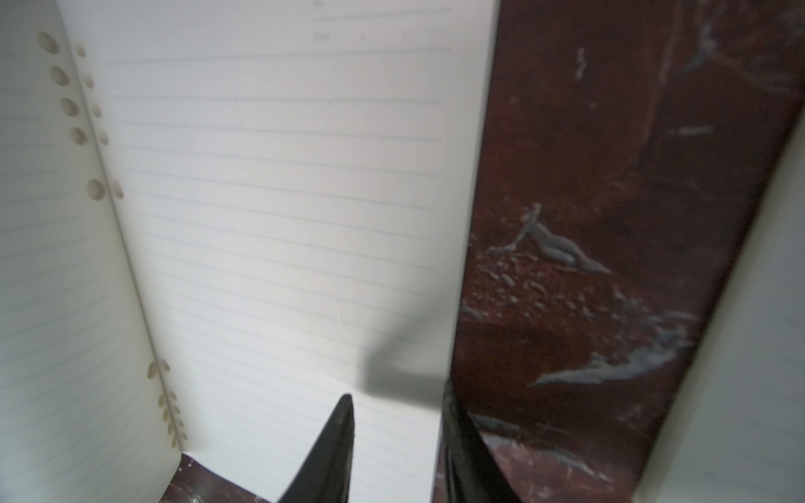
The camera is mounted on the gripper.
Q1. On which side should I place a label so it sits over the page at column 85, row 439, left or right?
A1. left

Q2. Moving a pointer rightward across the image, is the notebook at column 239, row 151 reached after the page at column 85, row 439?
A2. yes

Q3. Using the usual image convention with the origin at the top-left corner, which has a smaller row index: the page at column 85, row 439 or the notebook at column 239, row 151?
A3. the notebook

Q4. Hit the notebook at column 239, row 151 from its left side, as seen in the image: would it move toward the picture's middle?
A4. yes

